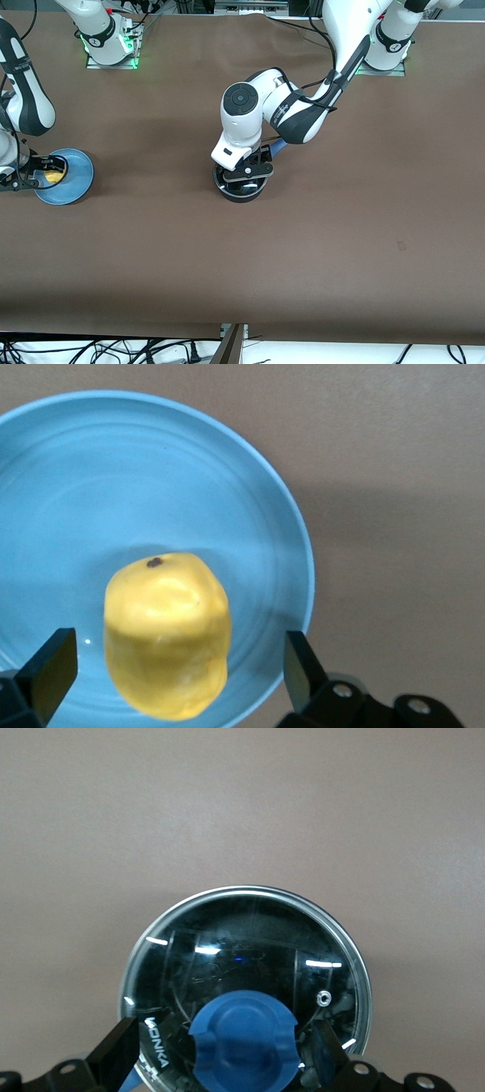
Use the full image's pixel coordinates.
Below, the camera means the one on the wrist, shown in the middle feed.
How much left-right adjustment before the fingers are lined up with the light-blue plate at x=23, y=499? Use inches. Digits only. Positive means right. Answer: -3.3
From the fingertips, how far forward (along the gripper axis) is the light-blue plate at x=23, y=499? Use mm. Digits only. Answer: 25
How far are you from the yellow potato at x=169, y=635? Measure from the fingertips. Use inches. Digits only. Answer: 0.4
